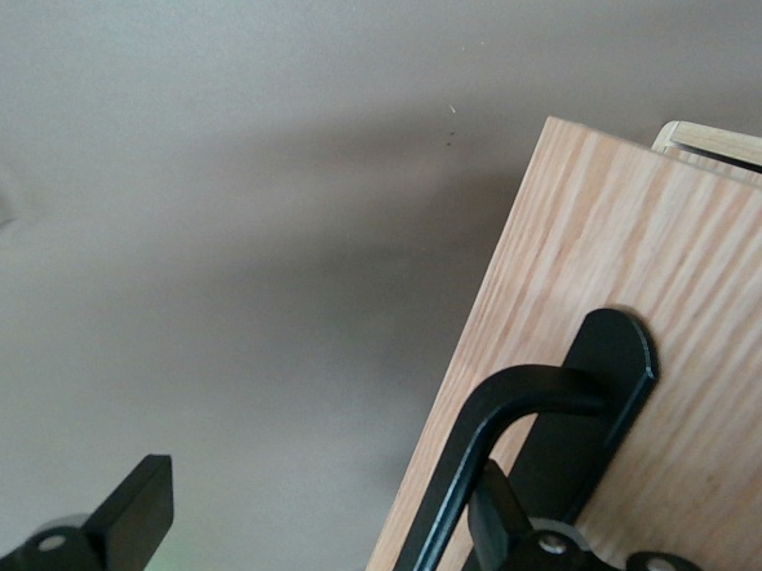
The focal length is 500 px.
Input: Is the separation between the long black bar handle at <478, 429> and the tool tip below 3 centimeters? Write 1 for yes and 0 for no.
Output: 0
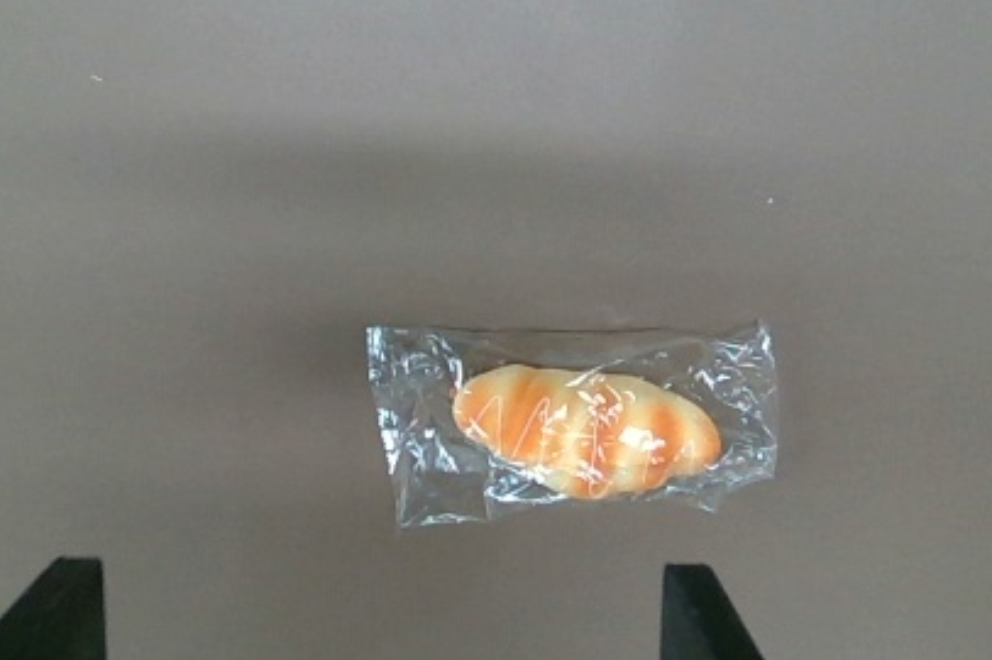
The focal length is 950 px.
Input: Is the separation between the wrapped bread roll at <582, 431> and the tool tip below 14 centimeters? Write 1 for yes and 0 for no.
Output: 0
